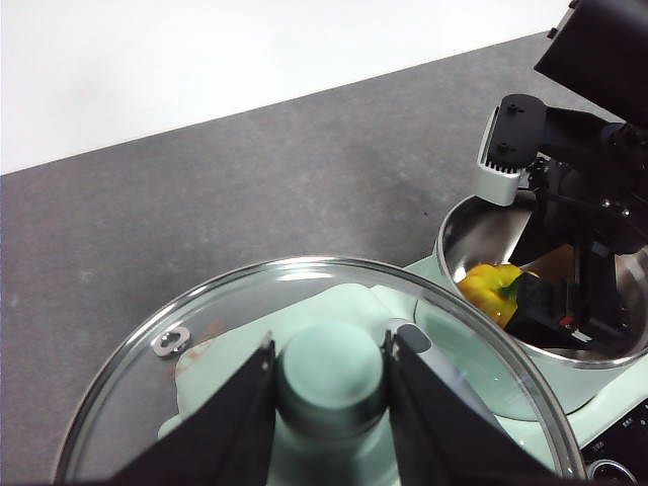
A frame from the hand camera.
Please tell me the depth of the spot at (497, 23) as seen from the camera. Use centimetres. 81.3
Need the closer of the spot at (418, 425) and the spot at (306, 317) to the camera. spot at (418, 425)
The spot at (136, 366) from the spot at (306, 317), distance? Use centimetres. 6.3
